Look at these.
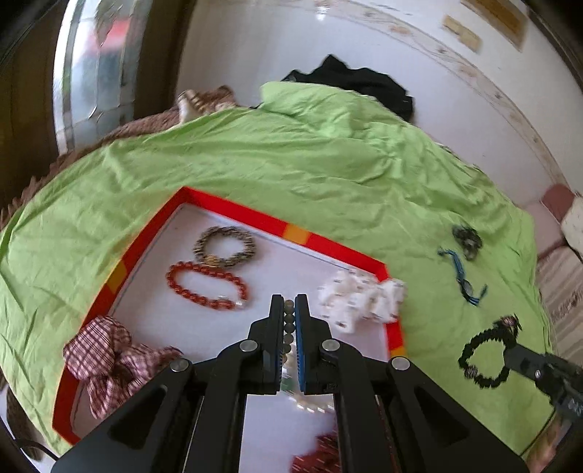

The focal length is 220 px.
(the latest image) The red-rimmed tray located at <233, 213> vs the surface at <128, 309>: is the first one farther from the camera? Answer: yep
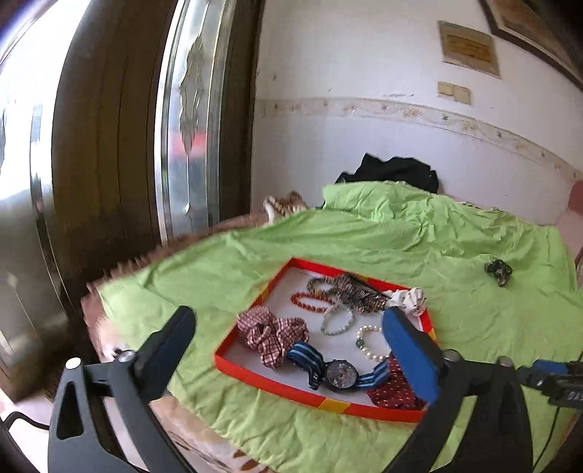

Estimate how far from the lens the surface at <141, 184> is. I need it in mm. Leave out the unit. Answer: 680
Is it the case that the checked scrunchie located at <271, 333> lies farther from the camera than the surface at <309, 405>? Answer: yep
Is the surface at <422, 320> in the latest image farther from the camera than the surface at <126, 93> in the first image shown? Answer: nope
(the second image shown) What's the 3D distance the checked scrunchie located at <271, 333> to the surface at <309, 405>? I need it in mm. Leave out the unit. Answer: 96
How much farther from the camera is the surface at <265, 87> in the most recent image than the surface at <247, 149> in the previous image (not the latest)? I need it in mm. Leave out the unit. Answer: 680
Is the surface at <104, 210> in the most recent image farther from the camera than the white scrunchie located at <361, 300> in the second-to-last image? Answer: yep
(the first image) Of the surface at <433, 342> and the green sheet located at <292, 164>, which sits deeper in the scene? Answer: green sheet located at <292, 164>
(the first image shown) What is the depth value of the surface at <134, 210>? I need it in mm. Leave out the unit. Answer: 206
